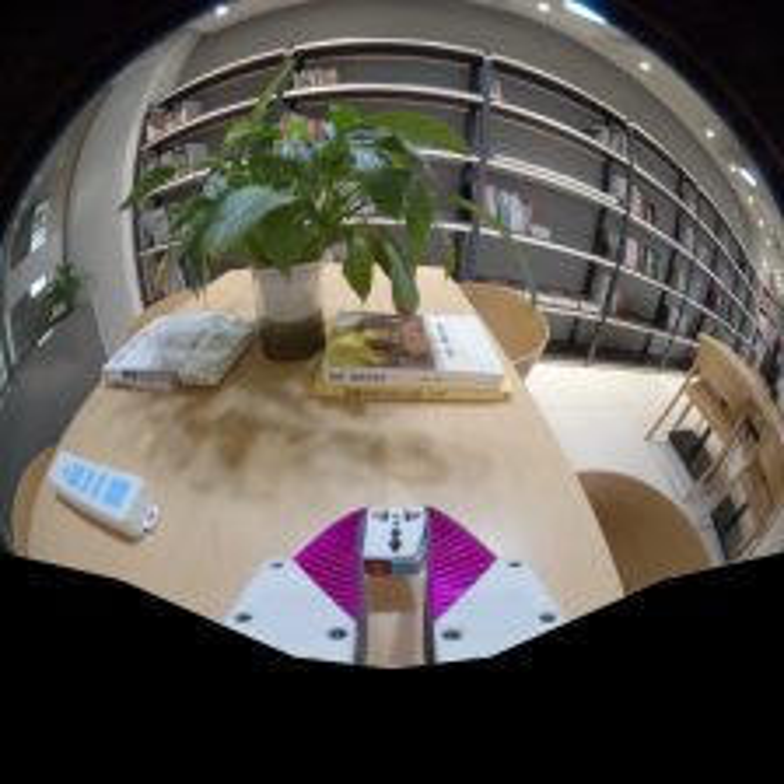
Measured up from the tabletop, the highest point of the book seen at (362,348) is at 4.3 cm.
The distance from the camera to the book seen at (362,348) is 35.9 cm.
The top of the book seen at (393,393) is 1.6 cm above the tabletop.
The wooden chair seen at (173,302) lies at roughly 68.9 cm from the camera.
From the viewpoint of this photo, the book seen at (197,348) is 36.3 cm away.
